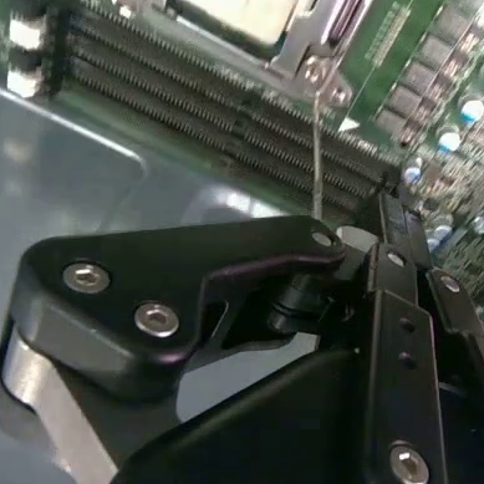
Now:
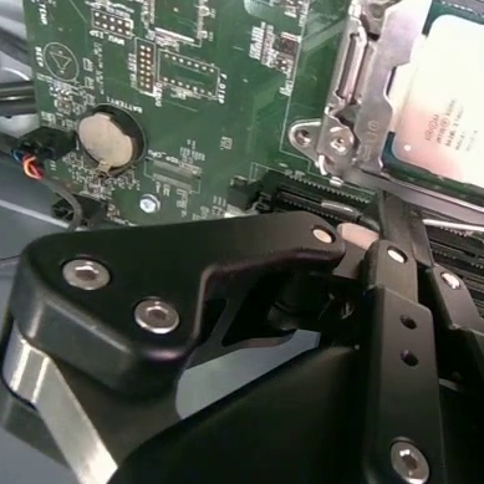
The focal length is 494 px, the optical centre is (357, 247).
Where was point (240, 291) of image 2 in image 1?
on the gripper
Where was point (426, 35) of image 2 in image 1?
out of view
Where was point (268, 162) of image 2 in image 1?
out of view
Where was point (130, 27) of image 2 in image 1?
out of view
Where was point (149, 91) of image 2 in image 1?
out of view
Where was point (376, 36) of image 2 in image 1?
out of view
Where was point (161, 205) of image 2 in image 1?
out of view
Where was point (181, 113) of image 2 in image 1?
out of view
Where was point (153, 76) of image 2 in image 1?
out of view
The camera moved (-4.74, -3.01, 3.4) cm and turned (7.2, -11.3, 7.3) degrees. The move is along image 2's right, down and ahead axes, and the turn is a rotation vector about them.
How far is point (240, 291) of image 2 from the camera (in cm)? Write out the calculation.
Match in image 1: it moves with the camera, so can't triangulate
Estimated depth ≈ 9.3 cm
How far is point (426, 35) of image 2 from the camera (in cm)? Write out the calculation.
Match in image 1: out of view, so can't triangulate
Estimated depth ≈ 13.0 cm
